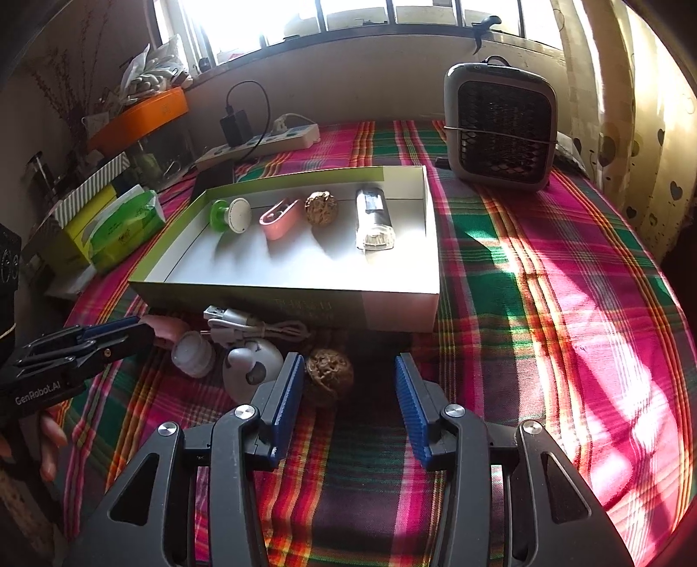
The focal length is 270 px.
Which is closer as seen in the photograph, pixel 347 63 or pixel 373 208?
pixel 373 208

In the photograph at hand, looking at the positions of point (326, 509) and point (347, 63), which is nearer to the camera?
point (326, 509)

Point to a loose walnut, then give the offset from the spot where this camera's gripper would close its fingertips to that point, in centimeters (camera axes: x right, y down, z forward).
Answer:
(328,371), offset (-1.0, -0.1, -1.0)

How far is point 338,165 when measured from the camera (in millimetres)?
317

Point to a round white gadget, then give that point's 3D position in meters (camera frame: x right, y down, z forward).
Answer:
(253,369), at (-0.048, 0.039, 0.129)

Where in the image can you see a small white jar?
[192, 352]

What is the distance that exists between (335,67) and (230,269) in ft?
1.600

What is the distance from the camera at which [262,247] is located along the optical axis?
0.226m

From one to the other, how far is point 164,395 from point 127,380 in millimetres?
53

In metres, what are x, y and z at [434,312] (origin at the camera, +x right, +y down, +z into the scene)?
(0.045, 0.010, 0.132)

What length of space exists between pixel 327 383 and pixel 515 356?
0.106 m

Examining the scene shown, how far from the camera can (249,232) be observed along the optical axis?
246 millimetres

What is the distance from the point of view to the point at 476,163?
0.737 ft

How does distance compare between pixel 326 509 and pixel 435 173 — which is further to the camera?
pixel 435 173

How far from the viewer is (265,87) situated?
1.464 ft

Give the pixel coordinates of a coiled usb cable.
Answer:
(257, 328)

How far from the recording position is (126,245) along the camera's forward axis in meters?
0.274

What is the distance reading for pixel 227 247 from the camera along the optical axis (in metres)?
0.237

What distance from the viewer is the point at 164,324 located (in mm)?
158

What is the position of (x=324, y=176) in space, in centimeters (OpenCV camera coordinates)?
(-2.1, -11.0, 23.7)

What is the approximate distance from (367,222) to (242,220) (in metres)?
0.130
